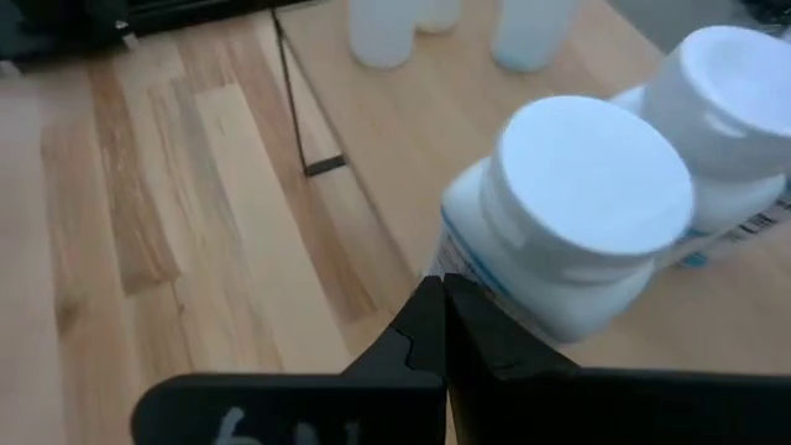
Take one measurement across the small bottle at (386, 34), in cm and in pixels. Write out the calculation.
True size ≈ 3.2 cm
Edge pixels: (349, 34), (413, 34)
Size in the image = 413 - 349 = 64 px
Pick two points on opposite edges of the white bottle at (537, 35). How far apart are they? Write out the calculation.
True size ≈ 3.5 cm
Edge pixels: (494, 35), (565, 35)
Size in the image = 565 - 494 = 71 px
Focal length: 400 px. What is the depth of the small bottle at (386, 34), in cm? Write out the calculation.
Depth = focal length × true size / size in the image = 400 × 3.2 / 64 = 20.0 cm
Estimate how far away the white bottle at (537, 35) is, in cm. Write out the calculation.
Depth = focal length × true size / size in the image = 400 × 3.5 / 71 = 19.7 cm
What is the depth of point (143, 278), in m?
0.30
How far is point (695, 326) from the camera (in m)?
0.15
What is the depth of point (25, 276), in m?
0.29
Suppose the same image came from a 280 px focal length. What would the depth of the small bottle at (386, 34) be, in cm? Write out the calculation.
Depth = focal length × true size / size in the image = 280 × 3.2 / 64 = 14.0 cm
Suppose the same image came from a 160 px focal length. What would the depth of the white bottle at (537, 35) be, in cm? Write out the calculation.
Depth = focal length × true size / size in the image = 160 × 3.5 / 71 = 7.9 cm
